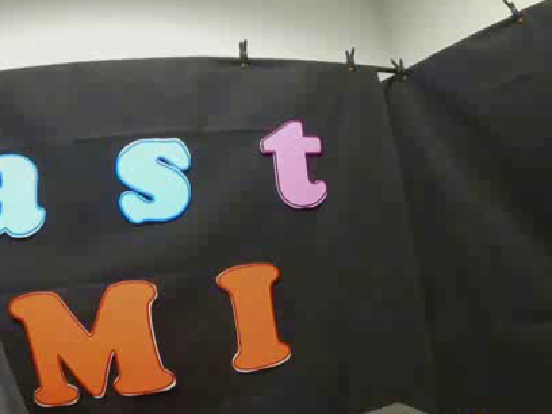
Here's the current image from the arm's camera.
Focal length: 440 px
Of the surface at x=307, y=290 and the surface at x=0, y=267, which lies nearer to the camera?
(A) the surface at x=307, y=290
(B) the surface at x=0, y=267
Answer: B
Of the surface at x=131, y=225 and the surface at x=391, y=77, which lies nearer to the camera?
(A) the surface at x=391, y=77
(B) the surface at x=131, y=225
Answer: B
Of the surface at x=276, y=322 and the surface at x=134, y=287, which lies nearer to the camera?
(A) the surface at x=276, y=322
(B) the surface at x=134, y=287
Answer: B
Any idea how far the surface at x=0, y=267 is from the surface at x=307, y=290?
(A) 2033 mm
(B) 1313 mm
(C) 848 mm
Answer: C
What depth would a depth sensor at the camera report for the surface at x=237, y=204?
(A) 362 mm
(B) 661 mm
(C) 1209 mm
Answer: C
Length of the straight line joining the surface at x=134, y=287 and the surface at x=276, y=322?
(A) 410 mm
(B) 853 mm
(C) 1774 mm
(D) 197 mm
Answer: A
